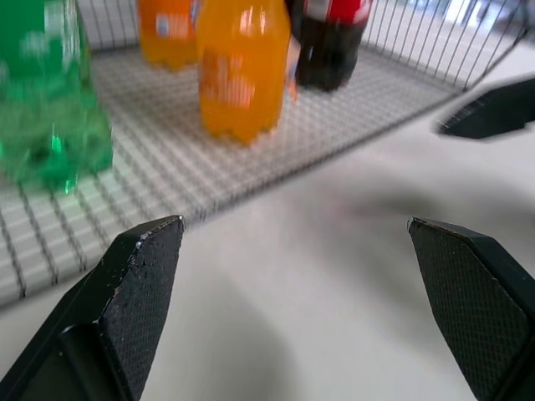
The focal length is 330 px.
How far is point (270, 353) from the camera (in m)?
0.14
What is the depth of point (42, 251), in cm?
16.4
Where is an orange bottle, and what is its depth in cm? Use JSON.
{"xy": [242, 33], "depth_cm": 19.9}
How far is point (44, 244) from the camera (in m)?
0.17
